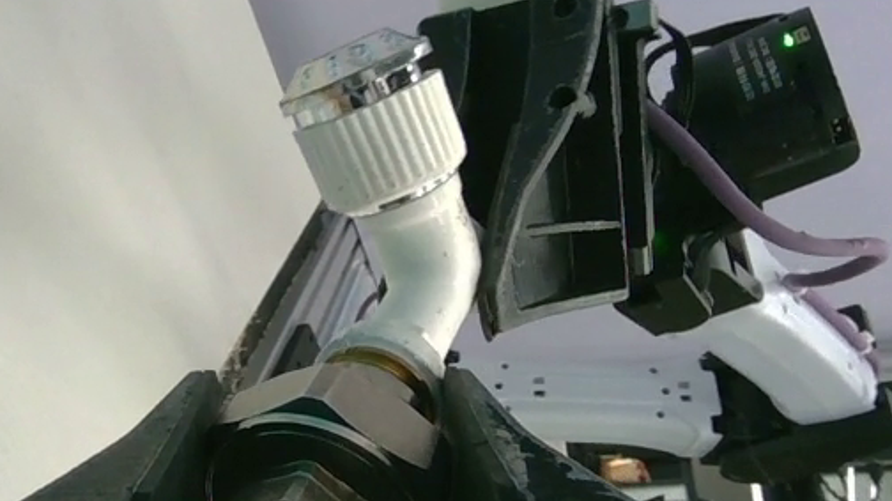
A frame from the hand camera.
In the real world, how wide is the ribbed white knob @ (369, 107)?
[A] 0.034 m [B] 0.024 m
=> A
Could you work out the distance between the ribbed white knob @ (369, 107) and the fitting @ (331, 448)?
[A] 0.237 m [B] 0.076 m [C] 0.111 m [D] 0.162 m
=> B
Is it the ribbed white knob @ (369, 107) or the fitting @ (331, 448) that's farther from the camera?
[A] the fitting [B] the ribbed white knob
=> B
